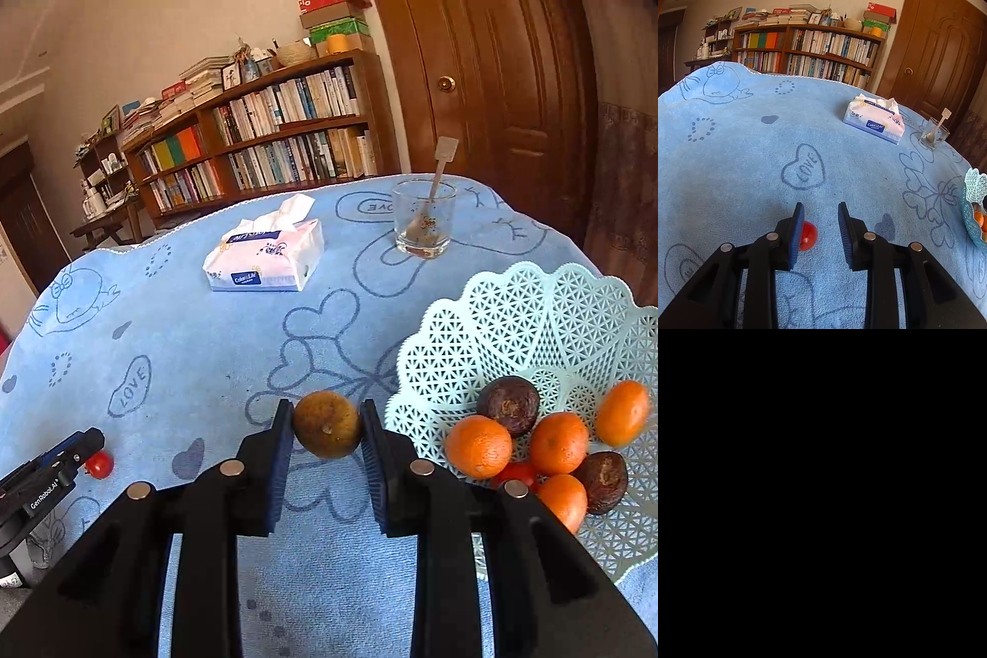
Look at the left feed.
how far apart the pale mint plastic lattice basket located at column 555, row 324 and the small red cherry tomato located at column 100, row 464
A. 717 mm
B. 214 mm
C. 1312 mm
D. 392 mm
D
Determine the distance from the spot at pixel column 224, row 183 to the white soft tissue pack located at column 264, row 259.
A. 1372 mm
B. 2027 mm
A
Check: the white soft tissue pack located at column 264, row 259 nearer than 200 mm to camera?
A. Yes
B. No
B
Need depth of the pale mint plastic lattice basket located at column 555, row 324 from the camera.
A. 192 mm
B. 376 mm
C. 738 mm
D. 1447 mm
A
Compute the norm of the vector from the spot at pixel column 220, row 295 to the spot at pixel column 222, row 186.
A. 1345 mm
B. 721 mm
A
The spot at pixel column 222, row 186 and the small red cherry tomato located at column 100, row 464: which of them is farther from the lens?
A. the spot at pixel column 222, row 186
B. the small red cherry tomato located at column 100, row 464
A
